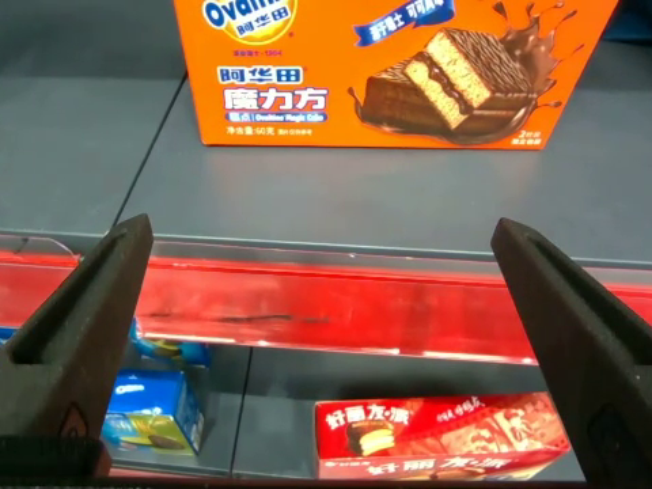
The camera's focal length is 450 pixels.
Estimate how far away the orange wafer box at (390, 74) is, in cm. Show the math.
True size ≈ 18.7 cm
Edge pixels: (189, 74), (580, 74)
Size in pixels = 580 − 189 = 391 px
Depth = focal length × true size / size in pixels = 450 × 18.7 / 391 = 21.5 cm
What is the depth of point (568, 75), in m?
0.208
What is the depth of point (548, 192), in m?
0.223
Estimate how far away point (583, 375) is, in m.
0.085
